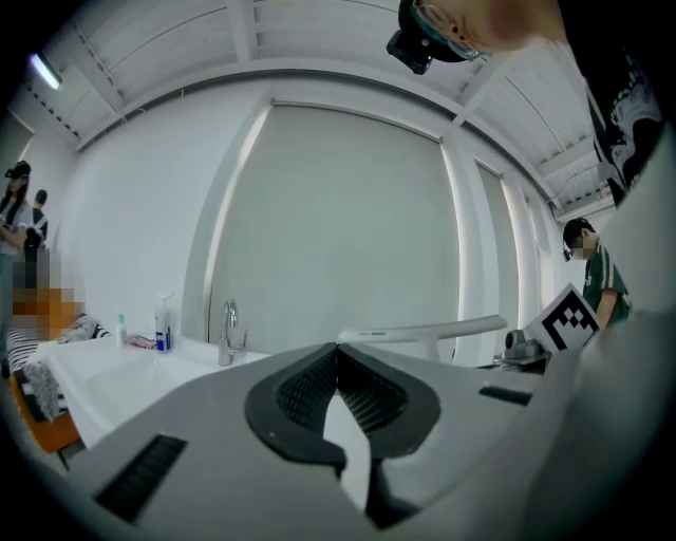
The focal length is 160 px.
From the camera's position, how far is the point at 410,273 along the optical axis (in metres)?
0.872

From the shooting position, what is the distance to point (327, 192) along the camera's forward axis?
34.23 inches

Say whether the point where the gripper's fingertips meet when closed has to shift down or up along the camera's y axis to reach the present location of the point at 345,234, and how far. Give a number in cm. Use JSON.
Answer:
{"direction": "up", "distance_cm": 23.9}

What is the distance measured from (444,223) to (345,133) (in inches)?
37.99

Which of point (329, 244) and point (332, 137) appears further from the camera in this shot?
point (332, 137)

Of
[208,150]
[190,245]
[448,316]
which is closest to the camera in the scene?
[190,245]

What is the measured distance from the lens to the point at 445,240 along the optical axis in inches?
37.33

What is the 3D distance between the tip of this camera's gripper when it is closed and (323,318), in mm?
690

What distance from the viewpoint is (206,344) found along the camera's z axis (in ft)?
1.585

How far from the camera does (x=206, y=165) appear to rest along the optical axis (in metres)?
0.612

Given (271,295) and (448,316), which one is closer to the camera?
(271,295)

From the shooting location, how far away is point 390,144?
1.012 meters

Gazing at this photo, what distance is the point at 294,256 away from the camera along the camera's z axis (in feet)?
2.591

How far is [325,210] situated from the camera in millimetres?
851

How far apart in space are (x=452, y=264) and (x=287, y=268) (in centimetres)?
103.4

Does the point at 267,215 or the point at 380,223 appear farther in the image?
the point at 380,223

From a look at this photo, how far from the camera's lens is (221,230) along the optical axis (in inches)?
29.13

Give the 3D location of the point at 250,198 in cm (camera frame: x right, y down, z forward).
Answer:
(-49.0, -40.0, 79.8)

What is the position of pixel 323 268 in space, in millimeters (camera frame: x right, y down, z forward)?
(-68, 3, 803)

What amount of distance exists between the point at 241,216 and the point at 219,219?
0.401 feet

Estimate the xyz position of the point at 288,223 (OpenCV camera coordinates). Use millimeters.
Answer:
(-257, -239, 810)

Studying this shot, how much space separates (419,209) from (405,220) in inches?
6.29

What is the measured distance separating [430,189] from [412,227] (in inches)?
15.52

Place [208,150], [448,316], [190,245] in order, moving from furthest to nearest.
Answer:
[448,316] > [208,150] > [190,245]

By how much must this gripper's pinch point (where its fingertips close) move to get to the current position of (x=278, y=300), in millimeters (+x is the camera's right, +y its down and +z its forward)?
(-297, 106, 636)

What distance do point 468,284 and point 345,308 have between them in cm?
84.1

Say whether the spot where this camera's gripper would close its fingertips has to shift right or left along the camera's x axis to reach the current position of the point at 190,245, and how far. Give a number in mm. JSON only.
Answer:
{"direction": "left", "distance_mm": 649}
